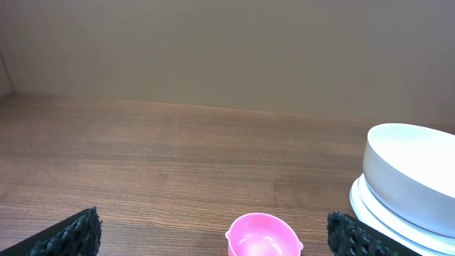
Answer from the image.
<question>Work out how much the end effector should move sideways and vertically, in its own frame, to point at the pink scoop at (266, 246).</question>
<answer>Right by 0.052 metres; down by 0.160 metres</answer>
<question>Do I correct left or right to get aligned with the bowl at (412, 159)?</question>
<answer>Right</answer>
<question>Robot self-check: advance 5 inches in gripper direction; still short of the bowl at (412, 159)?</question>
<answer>Yes</answer>
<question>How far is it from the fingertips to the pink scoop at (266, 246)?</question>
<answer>0.209 metres</answer>
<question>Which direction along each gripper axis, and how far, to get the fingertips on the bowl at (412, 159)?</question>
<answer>Right by 0.284 metres; down by 0.116 metres; forward by 0.238 metres</answer>
